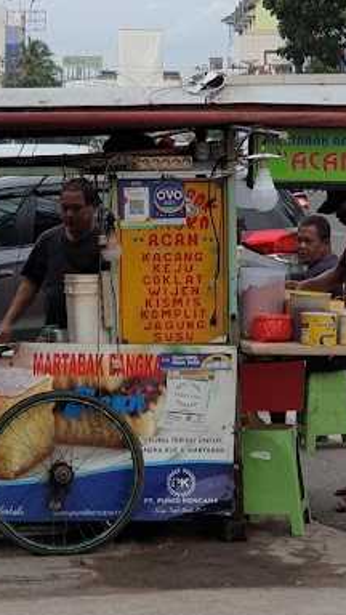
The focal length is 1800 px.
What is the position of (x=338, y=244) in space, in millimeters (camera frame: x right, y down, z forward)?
(2931, -1122, 31913)

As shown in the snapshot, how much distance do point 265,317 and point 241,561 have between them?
121cm

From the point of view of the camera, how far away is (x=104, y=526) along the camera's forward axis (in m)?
8.65

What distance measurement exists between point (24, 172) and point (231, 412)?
1620mm

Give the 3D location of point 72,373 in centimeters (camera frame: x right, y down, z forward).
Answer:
(-48, 32, 866)

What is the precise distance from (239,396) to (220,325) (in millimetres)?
358

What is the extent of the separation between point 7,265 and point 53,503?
22.0ft

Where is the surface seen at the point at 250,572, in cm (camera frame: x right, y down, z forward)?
(35, 120, 826)

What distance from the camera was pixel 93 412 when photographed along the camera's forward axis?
28.3ft

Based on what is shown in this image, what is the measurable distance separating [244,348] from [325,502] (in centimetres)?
148

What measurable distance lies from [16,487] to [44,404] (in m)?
0.42

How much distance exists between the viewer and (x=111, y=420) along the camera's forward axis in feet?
28.2

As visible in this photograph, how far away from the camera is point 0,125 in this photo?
8.33m

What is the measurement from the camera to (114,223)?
8.84m

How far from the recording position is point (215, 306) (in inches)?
349

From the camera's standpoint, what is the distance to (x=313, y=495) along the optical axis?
10.2m

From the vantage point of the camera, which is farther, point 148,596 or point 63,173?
point 63,173

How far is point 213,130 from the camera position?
8.89m

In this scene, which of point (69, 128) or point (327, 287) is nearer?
point (69, 128)

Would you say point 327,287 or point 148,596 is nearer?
point 148,596

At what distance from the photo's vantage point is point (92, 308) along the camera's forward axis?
883 cm
